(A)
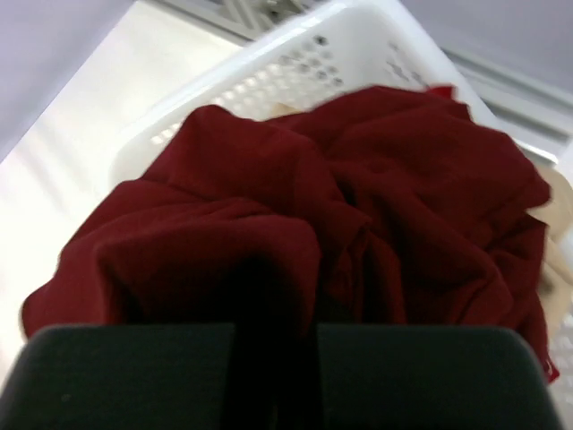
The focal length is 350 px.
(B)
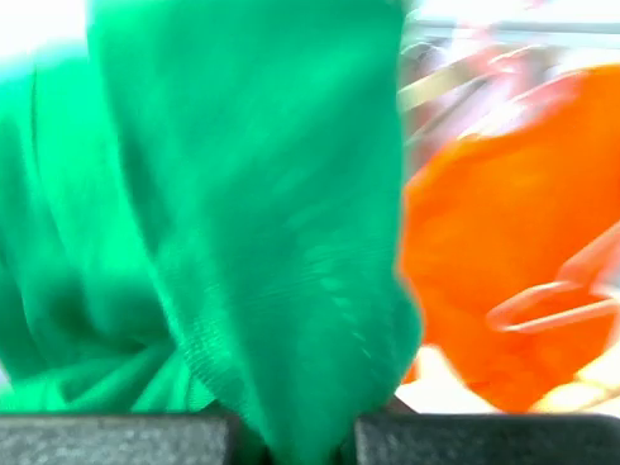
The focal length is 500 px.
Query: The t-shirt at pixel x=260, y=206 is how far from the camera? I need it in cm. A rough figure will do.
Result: That's 9 centimeters.
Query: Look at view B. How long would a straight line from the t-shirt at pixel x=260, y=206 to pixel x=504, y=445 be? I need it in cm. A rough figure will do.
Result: About 6 centimeters.
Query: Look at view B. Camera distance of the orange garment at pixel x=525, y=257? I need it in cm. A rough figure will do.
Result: It's roughly 64 centimeters from the lens.
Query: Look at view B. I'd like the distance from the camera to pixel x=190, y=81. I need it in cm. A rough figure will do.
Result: Maybe 9 centimeters.
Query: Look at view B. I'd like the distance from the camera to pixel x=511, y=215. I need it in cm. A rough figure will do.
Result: 59 centimeters from the camera.
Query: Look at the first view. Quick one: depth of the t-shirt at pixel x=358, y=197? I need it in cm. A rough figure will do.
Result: Roughly 13 centimeters.
